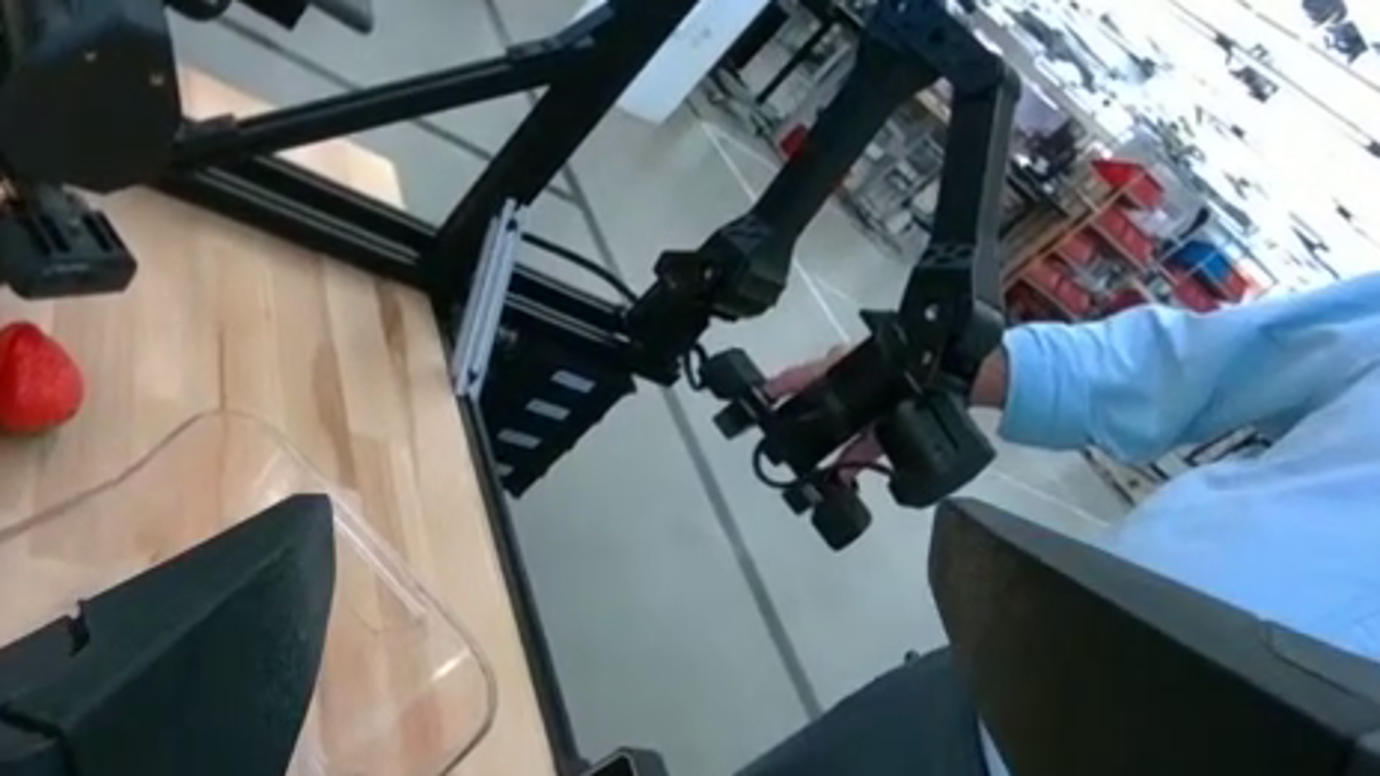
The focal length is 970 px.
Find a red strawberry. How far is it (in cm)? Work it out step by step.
Pixel: (37, 385)
Opposite edges: (34, 325), (34, 432)
Apparent size = 432 - 325 = 107 px
True size: about 4.9 cm
Distance from the camera = focal length * true size / apparent size = 970 * 4.9 / 107 = 44.4 cm
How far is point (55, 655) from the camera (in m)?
0.068
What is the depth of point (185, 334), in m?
0.570
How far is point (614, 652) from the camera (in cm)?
200.6
